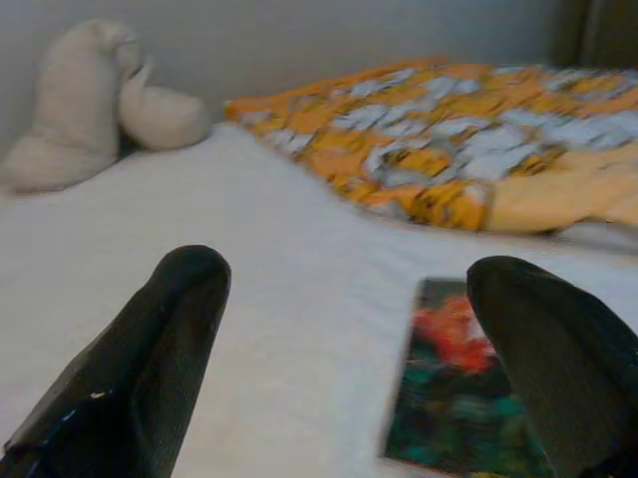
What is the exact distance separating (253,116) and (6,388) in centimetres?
78.1

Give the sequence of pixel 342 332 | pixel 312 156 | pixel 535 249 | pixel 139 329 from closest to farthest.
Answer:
pixel 139 329
pixel 342 332
pixel 535 249
pixel 312 156

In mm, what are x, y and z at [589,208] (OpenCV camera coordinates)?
(284, -36, 431)

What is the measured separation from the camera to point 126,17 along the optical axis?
907mm

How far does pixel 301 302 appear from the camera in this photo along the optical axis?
17.14 inches

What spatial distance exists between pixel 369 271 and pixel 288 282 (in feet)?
0.306

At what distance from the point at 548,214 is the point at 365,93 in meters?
0.726

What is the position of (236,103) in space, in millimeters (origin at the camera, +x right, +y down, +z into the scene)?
(-232, -371, 1078)

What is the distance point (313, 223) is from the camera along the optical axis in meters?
0.568

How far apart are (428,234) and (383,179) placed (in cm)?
14.8

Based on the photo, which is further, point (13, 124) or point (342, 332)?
point (13, 124)

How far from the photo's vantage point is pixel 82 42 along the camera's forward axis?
833 mm

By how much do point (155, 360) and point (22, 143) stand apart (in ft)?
3.294

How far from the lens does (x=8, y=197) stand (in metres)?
0.833

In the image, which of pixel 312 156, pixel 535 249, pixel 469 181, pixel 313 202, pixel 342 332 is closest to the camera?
pixel 342 332

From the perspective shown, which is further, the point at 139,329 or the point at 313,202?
the point at 313,202

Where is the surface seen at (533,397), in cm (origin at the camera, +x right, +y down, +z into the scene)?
(4.2, 3.1, 8.2)

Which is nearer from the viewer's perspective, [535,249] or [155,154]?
[535,249]

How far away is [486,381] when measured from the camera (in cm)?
31.4

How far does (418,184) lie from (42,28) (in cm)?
87.7

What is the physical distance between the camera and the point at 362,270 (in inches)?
18.36

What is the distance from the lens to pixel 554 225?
0.447 meters

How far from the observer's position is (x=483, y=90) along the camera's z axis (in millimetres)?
943
